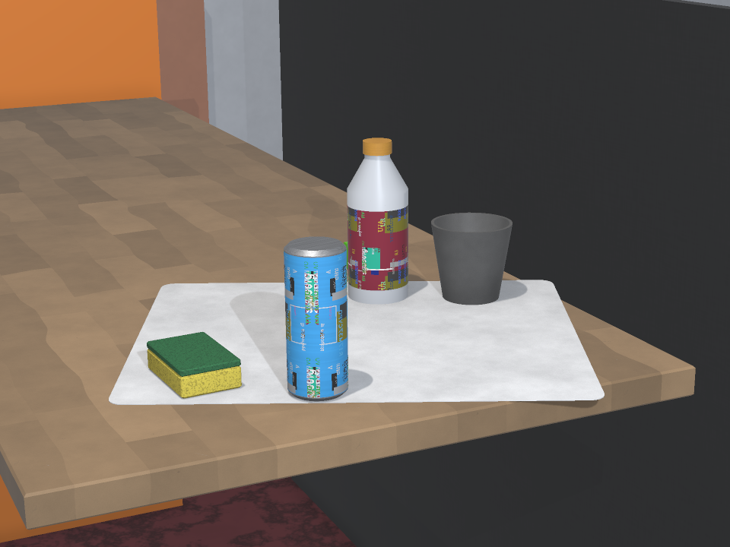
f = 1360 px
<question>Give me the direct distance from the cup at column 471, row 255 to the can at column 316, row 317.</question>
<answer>0.30 metres</answer>
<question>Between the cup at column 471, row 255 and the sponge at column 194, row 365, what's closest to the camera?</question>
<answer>the sponge</answer>
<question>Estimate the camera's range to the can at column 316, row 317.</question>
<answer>1.13 metres</answer>
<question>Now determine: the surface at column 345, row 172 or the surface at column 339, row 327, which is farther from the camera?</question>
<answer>the surface at column 345, row 172</answer>
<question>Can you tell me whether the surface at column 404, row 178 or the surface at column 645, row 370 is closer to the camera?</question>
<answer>the surface at column 645, row 370</answer>
